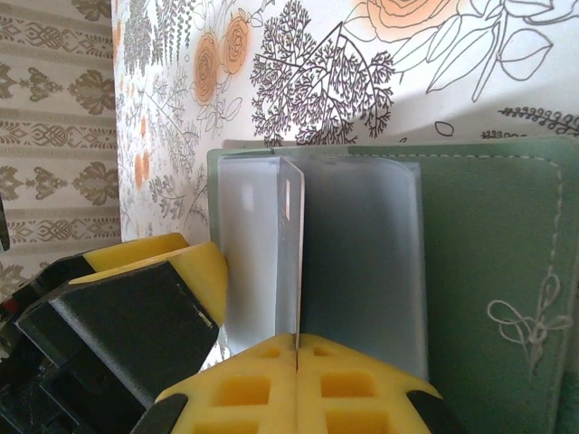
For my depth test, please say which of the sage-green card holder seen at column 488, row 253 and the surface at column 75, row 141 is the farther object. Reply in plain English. The farther one is the surface at column 75, row 141.
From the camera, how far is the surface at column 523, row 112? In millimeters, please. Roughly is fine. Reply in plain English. It's about 69mm away.
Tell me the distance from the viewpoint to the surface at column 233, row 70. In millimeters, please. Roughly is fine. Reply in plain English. About 175mm from the camera.
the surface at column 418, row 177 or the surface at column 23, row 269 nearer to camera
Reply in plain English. I'd say the surface at column 418, row 177.
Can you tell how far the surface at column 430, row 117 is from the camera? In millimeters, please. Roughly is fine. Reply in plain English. The camera is 86mm from the surface at column 430, row 117.
